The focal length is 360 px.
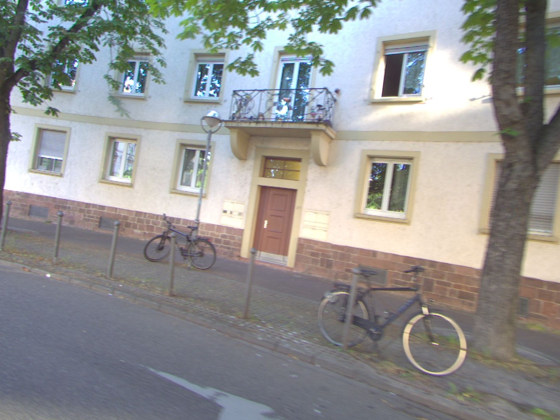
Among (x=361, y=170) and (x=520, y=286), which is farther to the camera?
(x=361, y=170)

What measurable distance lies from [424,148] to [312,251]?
3.91 meters

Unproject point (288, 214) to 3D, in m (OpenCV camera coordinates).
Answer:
(0.26, 0.12, 10.91)

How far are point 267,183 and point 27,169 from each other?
9.56 metres

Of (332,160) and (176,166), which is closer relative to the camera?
(332,160)

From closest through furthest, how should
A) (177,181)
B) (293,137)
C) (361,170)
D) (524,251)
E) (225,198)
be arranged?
(524,251) < (361,170) < (293,137) < (225,198) < (177,181)

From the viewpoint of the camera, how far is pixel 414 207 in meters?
9.04

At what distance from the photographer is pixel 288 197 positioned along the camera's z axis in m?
11.0

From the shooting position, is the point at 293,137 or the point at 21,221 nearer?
the point at 293,137

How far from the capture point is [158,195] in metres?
12.5

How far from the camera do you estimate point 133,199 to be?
41.8ft

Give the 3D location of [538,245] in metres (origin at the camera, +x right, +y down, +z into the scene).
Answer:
(5.37, 0.71, 7.48)

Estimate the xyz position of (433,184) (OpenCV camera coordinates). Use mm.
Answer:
(3757, -606, 8874)

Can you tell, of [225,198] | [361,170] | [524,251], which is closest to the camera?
[524,251]

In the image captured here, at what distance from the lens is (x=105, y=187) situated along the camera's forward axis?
13.1m

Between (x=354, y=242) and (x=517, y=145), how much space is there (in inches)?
211

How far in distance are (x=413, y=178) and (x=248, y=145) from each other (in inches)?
200

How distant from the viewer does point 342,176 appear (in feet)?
33.0

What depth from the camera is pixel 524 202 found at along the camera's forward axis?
15.8 feet

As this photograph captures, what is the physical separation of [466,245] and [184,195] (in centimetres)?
845

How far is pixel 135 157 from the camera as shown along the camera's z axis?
1282 centimetres

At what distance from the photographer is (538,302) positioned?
24.3 ft

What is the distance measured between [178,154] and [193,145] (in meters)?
0.68
